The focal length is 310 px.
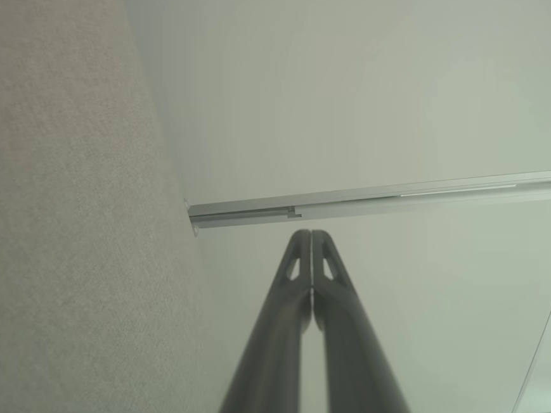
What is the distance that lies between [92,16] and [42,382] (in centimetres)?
26.3

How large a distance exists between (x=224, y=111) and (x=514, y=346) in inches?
50.40

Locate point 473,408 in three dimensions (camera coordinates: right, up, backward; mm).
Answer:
(868, -899, -1207)

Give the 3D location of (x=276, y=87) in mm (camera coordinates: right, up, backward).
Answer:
(4, 236, -625)

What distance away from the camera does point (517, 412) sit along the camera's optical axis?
1220 mm

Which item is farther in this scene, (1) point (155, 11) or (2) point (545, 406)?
(2) point (545, 406)

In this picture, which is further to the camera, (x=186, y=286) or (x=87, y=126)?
(x=186, y=286)

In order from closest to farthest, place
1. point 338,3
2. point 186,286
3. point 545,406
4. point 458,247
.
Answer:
point 186,286
point 338,3
point 458,247
point 545,406

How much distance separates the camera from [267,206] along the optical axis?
0.756m

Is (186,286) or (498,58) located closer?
(186,286)

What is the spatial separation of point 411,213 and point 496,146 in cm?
25.4

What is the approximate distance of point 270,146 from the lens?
0.682m

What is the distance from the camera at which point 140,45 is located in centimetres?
59.3

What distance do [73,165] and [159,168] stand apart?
13.2 centimetres

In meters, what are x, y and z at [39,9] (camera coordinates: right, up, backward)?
(-0.146, 0.122, -0.206)

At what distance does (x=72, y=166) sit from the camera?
0.219 meters

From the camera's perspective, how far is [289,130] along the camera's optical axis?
2.183ft

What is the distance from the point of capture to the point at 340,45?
58.7cm

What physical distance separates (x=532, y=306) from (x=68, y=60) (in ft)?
4.282

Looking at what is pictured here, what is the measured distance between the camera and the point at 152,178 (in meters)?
0.331

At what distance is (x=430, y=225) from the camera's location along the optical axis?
2.572 ft

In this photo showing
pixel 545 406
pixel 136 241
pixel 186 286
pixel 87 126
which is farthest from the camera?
pixel 545 406

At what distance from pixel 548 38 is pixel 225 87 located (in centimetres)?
67.0
